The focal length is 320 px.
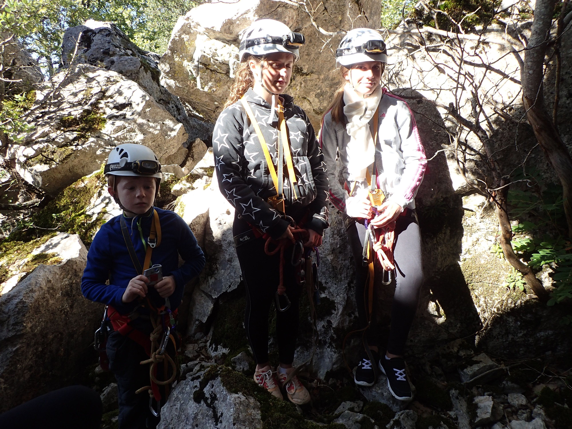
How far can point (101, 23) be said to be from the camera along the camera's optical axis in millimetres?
6879

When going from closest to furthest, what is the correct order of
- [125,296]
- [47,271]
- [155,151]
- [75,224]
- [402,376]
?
[125,296] → [402,376] → [47,271] → [75,224] → [155,151]

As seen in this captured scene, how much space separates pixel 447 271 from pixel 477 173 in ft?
3.45

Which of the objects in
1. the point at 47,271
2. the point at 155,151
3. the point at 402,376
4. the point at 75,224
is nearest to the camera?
the point at 402,376

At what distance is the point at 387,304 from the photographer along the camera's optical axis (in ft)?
10.8

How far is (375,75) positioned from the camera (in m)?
2.55

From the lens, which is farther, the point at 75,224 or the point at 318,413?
the point at 75,224

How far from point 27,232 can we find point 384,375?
4.74 m

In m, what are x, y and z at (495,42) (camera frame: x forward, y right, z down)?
(3.17, 2.06, -1.69)

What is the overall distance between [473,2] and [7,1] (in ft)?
17.7

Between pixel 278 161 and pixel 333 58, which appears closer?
pixel 278 161

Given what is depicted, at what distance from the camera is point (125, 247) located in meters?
2.20

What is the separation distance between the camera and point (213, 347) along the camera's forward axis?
3611 millimetres

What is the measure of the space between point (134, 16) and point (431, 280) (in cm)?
2330

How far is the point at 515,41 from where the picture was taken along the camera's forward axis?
3.28m

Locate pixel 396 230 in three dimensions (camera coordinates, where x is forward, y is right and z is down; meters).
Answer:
(2.65, 0.90, 0.13)

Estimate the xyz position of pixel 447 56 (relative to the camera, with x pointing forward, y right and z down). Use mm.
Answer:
(3488, 1750, -1713)

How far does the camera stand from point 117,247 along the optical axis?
2188mm

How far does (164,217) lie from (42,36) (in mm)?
5773

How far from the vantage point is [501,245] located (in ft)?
10.3

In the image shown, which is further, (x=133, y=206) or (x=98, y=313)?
(x=98, y=313)

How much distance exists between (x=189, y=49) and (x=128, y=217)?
12.2 ft

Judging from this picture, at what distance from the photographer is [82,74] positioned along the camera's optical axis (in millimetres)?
5375
